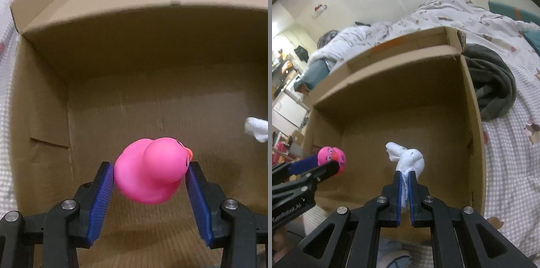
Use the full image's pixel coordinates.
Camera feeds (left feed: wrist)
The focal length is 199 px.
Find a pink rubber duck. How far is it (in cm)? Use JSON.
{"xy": [151, 172], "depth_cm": 10.6}
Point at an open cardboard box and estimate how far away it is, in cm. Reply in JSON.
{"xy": [184, 50], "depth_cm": 19.3}
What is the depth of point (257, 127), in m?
0.150
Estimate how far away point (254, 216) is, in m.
0.066
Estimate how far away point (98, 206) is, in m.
0.082
